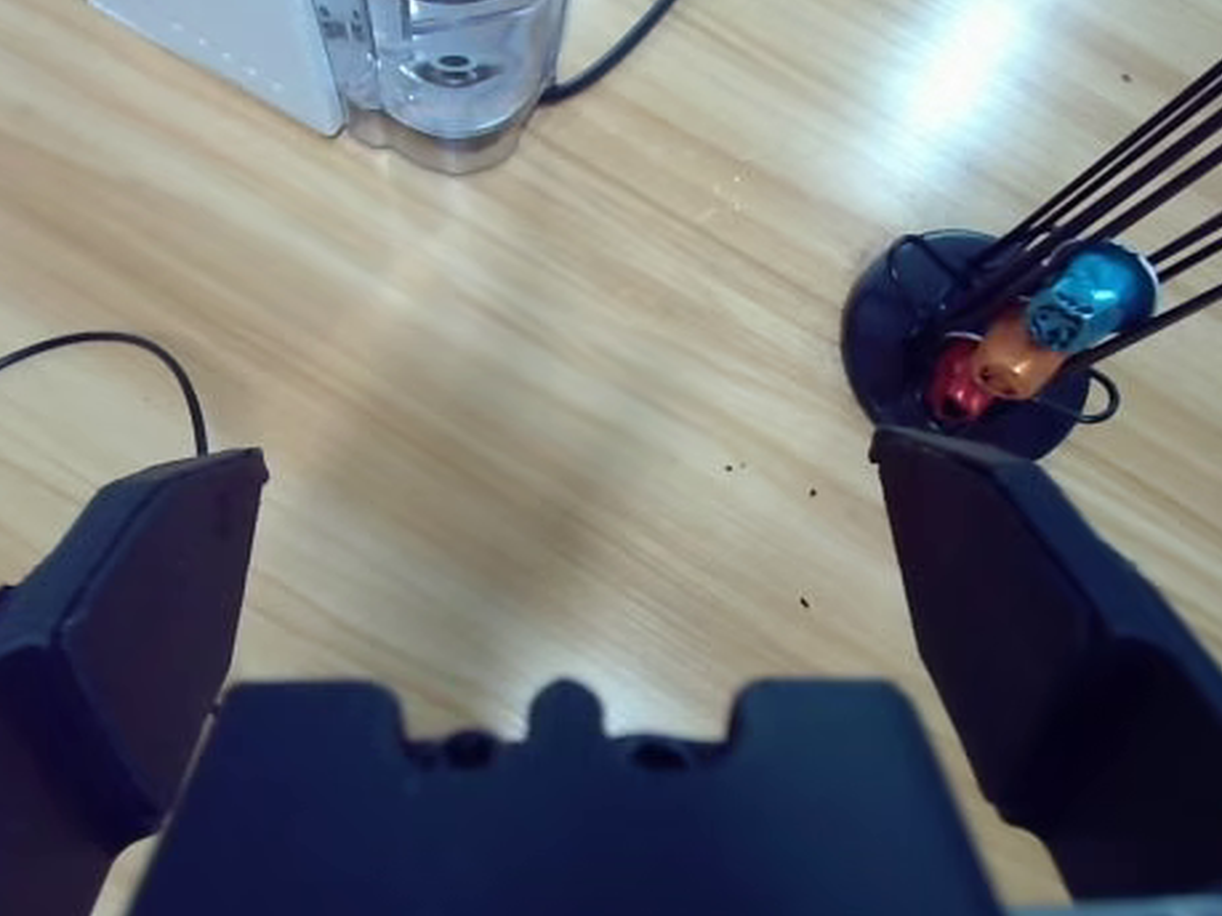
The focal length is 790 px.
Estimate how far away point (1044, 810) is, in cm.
8.4
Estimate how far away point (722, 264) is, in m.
0.347
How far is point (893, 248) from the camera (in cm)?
34.8
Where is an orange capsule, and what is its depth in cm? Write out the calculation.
Location: (1010, 366)
Opposite edges: (988, 333), (1043, 388)
Size in the image = sqrt((1043 - 988)^2 + (388 - 333)^2) = 78 px
Physical size ≈ 2.7 cm
Depth = focal length * physical size / size in the image = 790 * 2.7 / 78 = 27.3 cm
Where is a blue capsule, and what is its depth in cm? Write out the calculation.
Location: (1100, 296)
Opposite edges: (1064, 274), (1118, 329)
Size in the image = sqrt((1118 - 1064)^2 + (329 - 274)^2) = 77 px
Physical size ≈ 2.5 cm
Depth = focal length * physical size / size in the image = 790 * 2.5 / 77 = 25.6 cm
